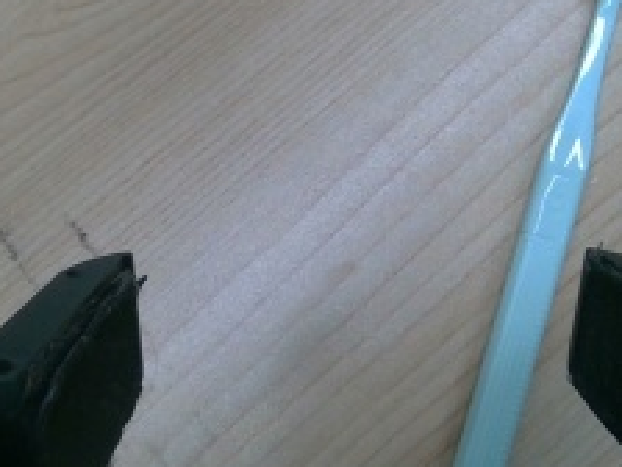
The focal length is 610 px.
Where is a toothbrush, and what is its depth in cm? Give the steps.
Pixel: (528, 315)
Edge pixels: (522, 228), (567, 241)
Apparent size = √((567 - 522)² + (241 - 228)²) = 47 px
Physical size ≈ 1.2 cm
Distance = focal length × physical size / apparent size = 610 × 1.2 / 47 = 15.6 cm
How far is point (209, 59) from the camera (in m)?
0.184
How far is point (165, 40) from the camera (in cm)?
18.7
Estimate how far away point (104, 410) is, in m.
0.084
